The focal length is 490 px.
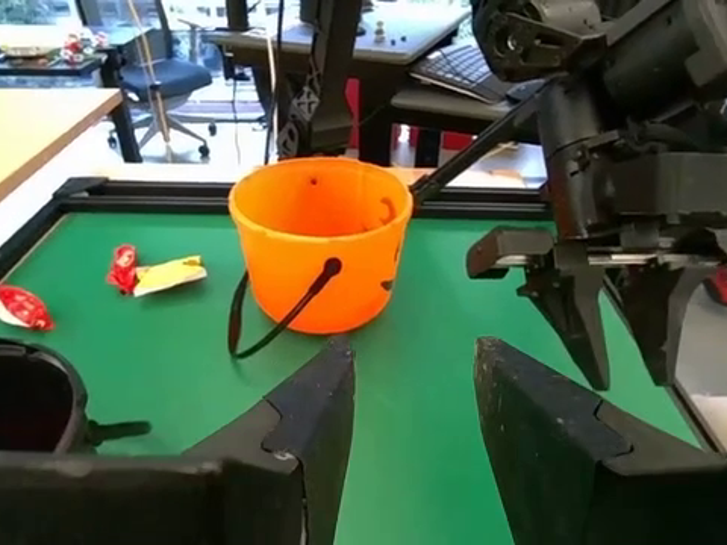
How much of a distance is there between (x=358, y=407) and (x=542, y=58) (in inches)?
12.27

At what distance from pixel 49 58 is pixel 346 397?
2.102m

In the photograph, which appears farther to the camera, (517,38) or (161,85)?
(161,85)

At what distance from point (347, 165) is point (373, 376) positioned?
9.22 inches

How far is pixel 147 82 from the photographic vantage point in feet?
7.428

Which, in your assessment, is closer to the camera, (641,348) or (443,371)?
(641,348)

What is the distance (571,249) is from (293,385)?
25.7cm

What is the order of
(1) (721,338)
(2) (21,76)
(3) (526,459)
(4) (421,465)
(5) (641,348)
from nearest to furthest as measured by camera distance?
(3) (526,459), (5) (641,348), (4) (421,465), (2) (21,76), (1) (721,338)

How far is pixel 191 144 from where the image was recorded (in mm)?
3045

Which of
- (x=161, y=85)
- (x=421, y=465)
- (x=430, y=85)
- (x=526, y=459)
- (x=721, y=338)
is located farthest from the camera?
(x=161, y=85)

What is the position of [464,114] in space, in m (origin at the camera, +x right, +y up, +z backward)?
(0.191, 0.302, -0.939)

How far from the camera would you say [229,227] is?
67.9 cm

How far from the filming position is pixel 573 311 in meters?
0.301

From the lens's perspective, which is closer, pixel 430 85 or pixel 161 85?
pixel 430 85

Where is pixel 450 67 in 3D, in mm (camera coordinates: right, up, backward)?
(176, 417, -999)

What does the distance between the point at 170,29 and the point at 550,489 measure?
3.381 meters

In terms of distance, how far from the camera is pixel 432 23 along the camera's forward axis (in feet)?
3.839

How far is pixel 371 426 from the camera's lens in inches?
16.65

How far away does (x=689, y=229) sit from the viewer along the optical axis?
314mm

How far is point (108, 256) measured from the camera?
0.615 metres

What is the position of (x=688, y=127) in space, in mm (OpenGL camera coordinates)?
(196, 88, -298)

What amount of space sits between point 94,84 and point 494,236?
198.5cm

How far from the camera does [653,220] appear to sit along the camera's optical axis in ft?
0.977
